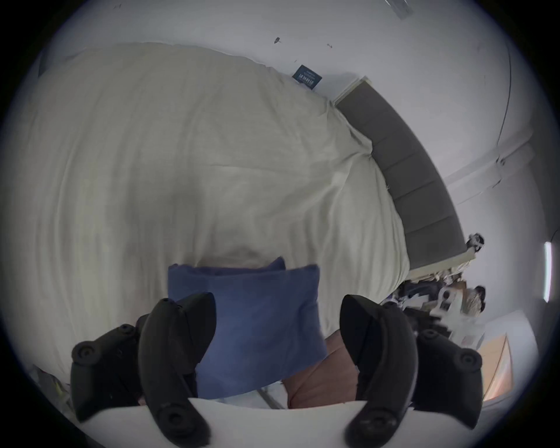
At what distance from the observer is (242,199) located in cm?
28.5

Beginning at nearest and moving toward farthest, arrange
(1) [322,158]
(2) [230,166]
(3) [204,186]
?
(3) [204,186] < (2) [230,166] < (1) [322,158]

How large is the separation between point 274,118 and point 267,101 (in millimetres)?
100

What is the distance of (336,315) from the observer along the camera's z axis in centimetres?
31.8

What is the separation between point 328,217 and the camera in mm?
394

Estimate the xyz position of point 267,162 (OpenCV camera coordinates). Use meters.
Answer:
(-0.028, -0.138, 0.347)

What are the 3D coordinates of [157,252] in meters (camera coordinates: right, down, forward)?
(-0.167, 0.038, 0.184)

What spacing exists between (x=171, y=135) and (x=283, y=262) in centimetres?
31.9

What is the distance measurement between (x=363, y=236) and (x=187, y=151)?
0.498m

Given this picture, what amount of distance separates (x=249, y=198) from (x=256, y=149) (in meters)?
0.128

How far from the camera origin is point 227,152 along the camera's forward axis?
29.7 centimetres

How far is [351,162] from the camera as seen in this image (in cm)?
56.7

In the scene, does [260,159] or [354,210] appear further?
[354,210]

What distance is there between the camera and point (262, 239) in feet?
0.925

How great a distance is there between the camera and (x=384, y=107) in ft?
2.087

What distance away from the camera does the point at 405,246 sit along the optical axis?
58.0 cm

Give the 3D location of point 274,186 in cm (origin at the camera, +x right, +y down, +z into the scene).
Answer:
(-1.1, -7.9, 33.6)

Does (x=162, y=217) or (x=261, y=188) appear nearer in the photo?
(x=162, y=217)

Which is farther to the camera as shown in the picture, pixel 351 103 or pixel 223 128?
pixel 351 103

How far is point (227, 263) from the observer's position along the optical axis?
0.775 ft

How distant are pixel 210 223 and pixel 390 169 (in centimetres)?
79.8

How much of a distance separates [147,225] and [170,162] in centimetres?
11.4

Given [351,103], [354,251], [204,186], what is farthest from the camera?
[351,103]
